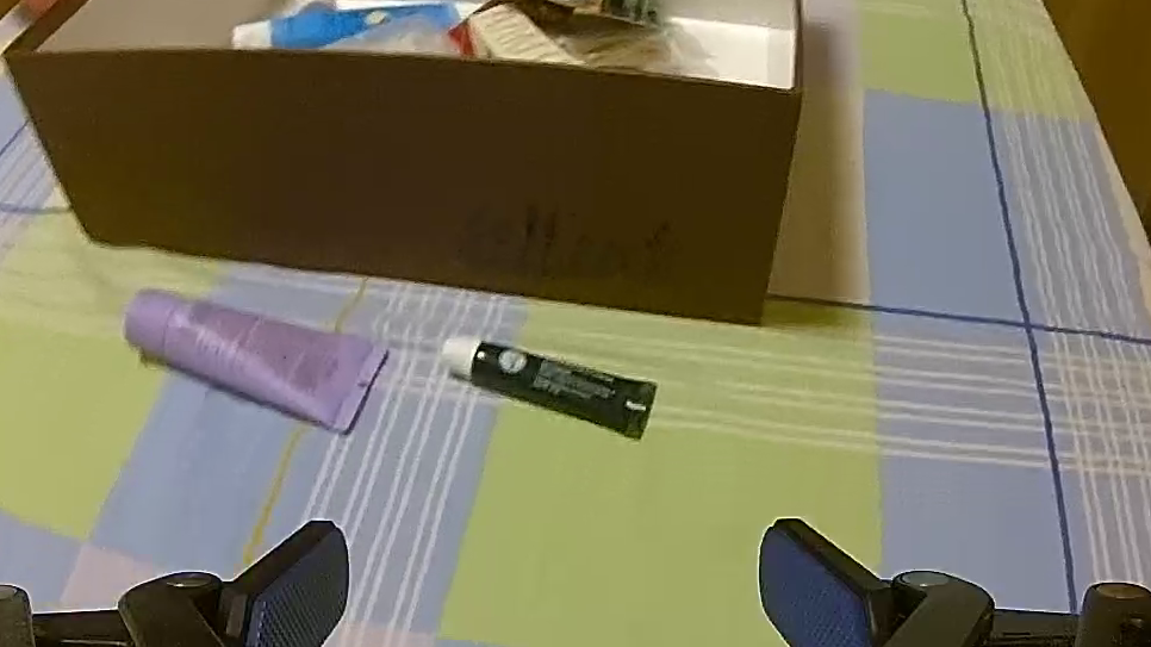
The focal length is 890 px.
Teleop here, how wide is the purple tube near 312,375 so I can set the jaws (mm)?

33 mm.

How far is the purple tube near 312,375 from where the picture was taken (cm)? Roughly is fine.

34 cm.

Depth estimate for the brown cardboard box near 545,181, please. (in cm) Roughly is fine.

33 cm.

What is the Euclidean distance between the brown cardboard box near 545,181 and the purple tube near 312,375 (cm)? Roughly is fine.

12 cm.

